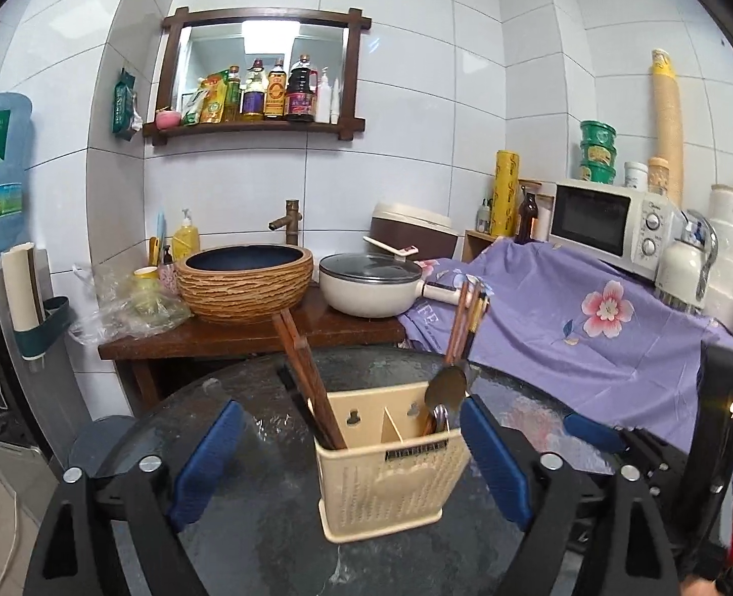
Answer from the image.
What's the depth to the point at (307, 152)?
a: 9691 millimetres
b: 2124 millimetres
c: 4537 millimetres
d: 995 millimetres
Answer:
d
At what distance from the camera does the microwave at pixel (611, 222) appear?
a: 146 millimetres
b: 1550 millimetres
c: 705 millimetres
d: 320 millimetres
Answer:
c
Estimate depth: the purple flowered cloth at pixel (581, 318).
a: 717 millimetres
b: 1133 millimetres
Answer:
a
what is distance between the white pan at pixel (368, 283) and the purple flowered cloth at pixel (581, 318)
a: 1012 millimetres
b: 603 millimetres
Answer:
b
Guess how far the wooden stand at pixel (252, 336) is from the lens.
a: 268 millimetres
b: 169 millimetres
c: 670 millimetres
d: 424 millimetres
Answer:
c
The ribbed basin at pixel (247, 283) and the point at (376, 134): distance?
a: 1648 millimetres
b: 761 millimetres
Answer:
b
